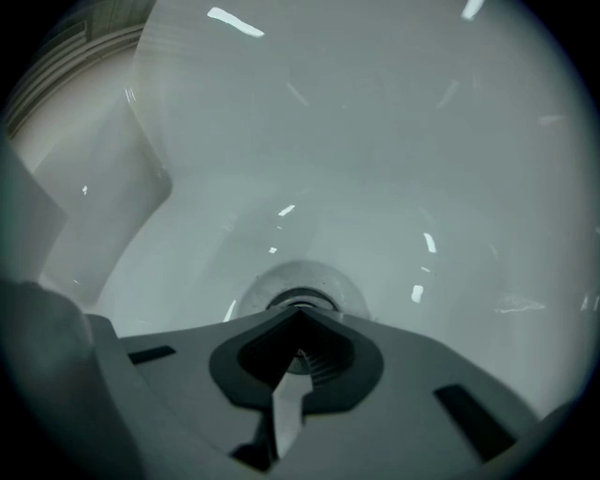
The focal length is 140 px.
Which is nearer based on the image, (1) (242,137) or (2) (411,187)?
(2) (411,187)

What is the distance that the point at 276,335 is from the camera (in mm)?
73

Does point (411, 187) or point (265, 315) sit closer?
point (265, 315)

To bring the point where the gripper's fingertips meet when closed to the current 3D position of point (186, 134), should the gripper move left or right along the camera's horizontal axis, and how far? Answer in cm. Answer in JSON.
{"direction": "left", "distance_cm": 33.0}

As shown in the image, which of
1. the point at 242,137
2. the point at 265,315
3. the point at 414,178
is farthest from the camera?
the point at 242,137

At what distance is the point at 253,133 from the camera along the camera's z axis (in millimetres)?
269

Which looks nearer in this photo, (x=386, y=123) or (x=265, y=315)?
(x=265, y=315)

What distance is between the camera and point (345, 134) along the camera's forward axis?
0.802ft

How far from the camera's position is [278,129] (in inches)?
10.32

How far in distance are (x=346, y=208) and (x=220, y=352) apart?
0.780 ft

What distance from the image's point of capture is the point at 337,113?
9.80 inches

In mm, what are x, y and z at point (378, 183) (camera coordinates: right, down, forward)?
(144, -101, 230)

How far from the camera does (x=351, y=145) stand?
242 mm

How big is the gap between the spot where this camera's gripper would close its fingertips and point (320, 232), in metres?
0.142

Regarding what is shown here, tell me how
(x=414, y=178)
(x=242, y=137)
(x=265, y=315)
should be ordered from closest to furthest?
(x=265, y=315) → (x=414, y=178) → (x=242, y=137)

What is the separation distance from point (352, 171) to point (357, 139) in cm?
7.9

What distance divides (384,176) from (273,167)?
0.214 m

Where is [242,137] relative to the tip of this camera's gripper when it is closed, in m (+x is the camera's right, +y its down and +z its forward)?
(-0.124, -0.286, 0.165)

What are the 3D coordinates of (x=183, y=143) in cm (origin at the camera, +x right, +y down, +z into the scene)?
(-33.7, -27.5, 29.5)

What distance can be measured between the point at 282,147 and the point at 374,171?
0.186 metres

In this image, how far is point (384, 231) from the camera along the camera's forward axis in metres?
0.216

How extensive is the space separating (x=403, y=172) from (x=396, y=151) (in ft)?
0.165

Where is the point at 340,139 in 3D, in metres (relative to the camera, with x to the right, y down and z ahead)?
(0.083, -0.200, 0.245)

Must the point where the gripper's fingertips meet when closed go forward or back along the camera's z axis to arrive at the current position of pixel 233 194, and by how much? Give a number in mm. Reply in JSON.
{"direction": "forward", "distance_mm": 155}

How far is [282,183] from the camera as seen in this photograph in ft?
0.827

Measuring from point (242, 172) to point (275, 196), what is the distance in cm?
9.7

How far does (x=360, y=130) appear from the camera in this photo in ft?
0.791
